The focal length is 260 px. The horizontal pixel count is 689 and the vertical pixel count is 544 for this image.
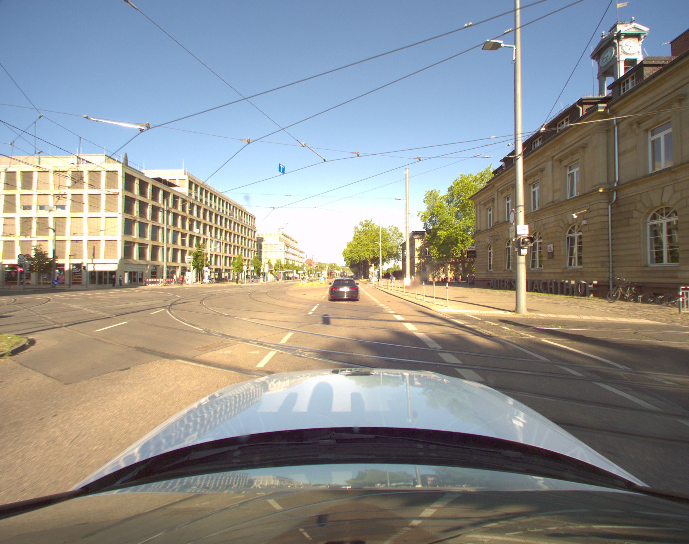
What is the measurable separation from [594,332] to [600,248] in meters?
11.1

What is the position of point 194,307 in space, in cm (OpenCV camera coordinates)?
(-763, 180, 1270)

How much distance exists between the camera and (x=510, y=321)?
326 inches

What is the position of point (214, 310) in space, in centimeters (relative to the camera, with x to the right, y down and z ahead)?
(-607, 176, 1159)

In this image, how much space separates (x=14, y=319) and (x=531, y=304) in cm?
2112

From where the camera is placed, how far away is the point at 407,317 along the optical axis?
8934 millimetres

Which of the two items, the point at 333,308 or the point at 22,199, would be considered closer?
the point at 333,308

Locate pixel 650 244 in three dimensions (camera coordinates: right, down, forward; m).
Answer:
(14.65, -1.26, 12.55)

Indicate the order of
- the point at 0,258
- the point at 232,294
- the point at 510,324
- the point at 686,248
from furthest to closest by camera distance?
the point at 0,258, the point at 232,294, the point at 686,248, the point at 510,324

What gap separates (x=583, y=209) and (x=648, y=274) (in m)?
4.73

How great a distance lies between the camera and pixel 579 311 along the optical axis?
31.9ft

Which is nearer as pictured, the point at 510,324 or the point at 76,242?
the point at 510,324

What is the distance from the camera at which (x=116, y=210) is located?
4141 centimetres

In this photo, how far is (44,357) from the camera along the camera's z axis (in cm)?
495

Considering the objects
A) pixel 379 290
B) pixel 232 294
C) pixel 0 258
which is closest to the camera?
pixel 232 294

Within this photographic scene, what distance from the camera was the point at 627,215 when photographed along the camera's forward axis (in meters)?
13.2

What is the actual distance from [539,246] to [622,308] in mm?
10175

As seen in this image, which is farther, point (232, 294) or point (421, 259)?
point (421, 259)

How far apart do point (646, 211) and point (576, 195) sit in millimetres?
4029

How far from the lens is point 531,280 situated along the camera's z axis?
1900cm

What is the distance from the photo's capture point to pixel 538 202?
19320 mm

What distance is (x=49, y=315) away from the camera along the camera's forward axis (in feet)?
34.8

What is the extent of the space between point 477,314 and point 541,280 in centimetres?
1284
